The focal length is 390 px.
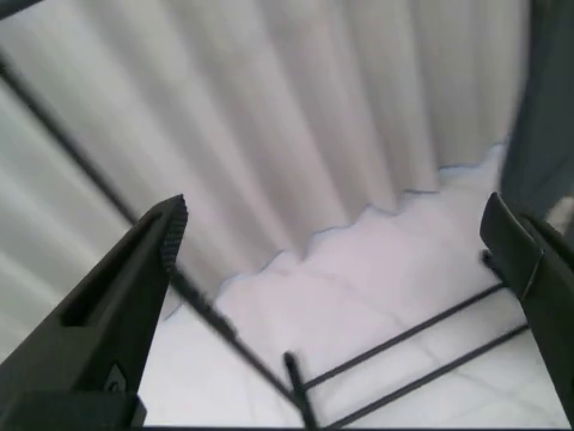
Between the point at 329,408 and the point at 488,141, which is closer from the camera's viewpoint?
the point at 329,408

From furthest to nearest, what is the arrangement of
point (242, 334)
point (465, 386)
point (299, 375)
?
point (242, 334)
point (299, 375)
point (465, 386)

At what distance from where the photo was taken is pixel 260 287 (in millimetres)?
1510

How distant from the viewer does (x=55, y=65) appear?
0.978m

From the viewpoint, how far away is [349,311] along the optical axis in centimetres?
129.0

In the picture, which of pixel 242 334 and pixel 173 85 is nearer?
pixel 173 85

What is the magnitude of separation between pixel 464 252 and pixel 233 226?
0.803 meters

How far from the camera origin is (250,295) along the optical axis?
1.503 meters

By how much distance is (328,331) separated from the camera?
4.161ft

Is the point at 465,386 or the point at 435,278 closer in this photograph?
the point at 465,386

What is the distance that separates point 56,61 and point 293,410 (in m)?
1.122

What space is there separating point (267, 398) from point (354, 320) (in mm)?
361

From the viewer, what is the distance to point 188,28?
992mm

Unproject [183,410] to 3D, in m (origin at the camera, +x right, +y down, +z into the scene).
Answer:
(-0.332, 0.629, 1.260)

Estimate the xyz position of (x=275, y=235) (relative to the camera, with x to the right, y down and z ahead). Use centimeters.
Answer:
(-4.0, 7.6, 148.6)

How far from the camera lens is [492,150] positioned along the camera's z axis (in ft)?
5.019

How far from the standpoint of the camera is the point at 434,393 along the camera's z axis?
101.1cm

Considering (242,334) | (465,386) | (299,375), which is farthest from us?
(242,334)

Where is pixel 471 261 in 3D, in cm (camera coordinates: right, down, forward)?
(60.7, 15.2, 124.5)

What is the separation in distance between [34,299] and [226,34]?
42.02 inches

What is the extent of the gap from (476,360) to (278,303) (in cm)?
68.2

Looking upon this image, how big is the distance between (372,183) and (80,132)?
3.193ft

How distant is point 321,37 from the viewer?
1.102 metres
